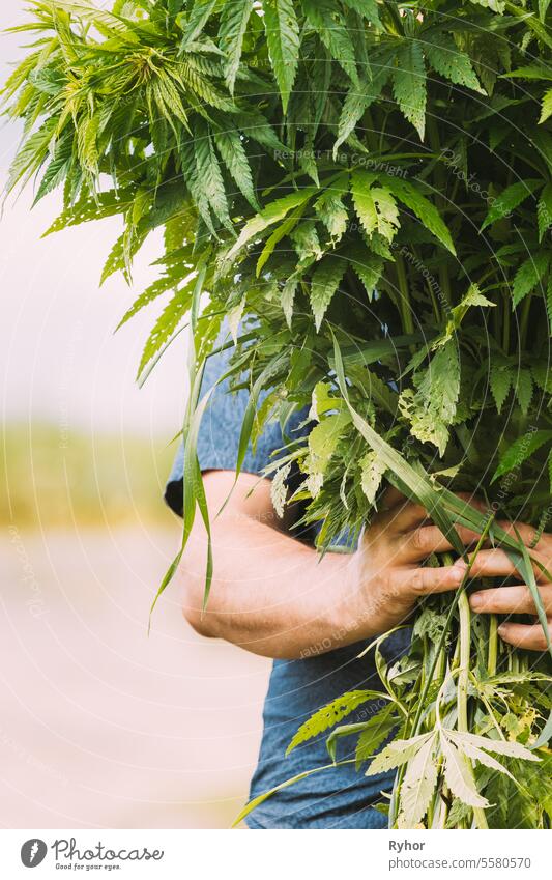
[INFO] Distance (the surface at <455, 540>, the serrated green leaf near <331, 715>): 0.185 m
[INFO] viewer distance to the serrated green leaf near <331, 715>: 1.120 m
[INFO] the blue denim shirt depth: 1.491 m
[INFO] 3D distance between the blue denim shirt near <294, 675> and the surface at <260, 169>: 0.652 m
